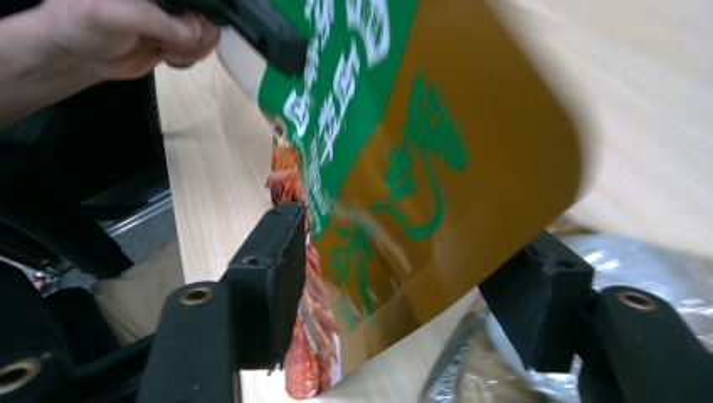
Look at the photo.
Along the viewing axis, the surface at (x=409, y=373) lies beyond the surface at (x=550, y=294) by 13cm.
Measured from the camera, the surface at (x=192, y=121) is 40cm away.
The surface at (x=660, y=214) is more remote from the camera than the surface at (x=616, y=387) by 16cm.
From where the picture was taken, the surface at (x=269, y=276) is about 7cm away.
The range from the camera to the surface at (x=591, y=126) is 26cm.
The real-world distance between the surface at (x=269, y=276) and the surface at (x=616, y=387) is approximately 6cm.
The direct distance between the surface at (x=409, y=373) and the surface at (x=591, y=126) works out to 21cm.
